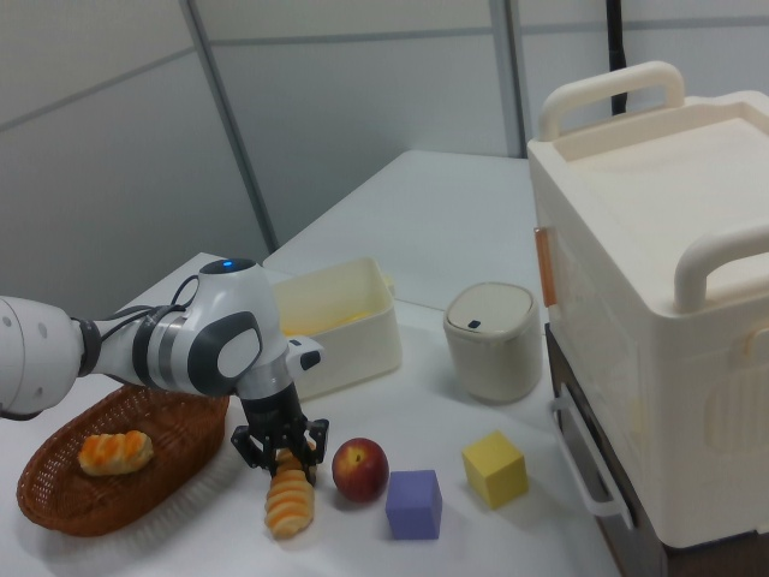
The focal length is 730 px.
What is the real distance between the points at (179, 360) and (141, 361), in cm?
6.2
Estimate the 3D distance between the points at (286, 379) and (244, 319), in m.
0.124
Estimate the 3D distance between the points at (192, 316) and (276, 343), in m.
0.128
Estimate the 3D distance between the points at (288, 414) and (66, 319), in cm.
37.1
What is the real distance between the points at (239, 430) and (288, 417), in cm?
9.5
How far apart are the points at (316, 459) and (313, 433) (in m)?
0.040
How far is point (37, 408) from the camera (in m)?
0.650
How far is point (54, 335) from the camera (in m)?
0.647
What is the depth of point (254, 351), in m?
0.877
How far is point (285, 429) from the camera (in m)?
1.001
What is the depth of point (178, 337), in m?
0.830
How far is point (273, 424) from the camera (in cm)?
96.9
